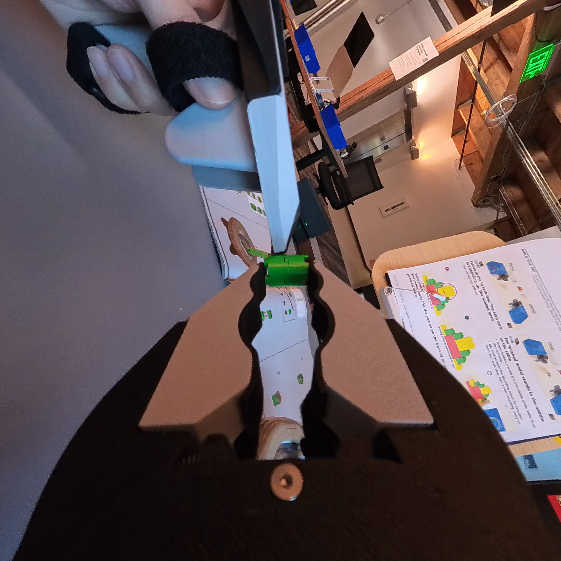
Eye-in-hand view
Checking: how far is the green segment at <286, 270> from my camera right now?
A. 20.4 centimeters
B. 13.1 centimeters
B
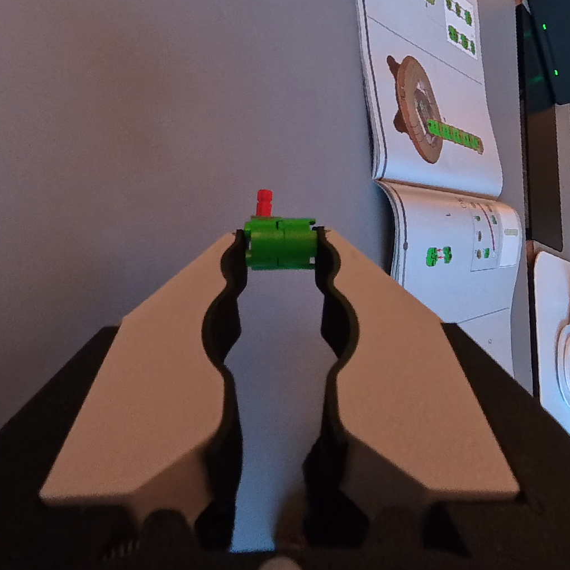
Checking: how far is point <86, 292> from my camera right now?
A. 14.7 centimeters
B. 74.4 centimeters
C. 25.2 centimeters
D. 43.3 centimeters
A
